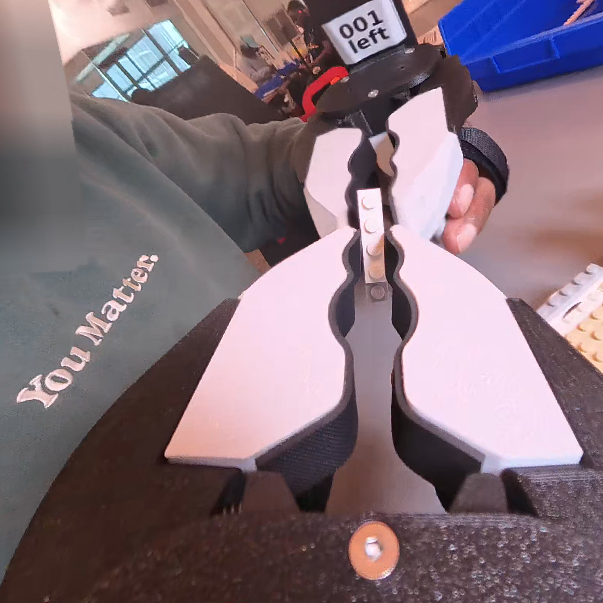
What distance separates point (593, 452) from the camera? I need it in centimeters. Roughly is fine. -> 6 centimeters
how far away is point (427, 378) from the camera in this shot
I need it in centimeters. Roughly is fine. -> 8 centimeters
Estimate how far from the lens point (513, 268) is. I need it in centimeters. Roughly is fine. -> 25 centimeters
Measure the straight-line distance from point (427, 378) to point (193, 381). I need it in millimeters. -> 42 millimeters
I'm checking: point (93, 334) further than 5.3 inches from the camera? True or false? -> true
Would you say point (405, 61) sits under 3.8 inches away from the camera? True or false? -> false
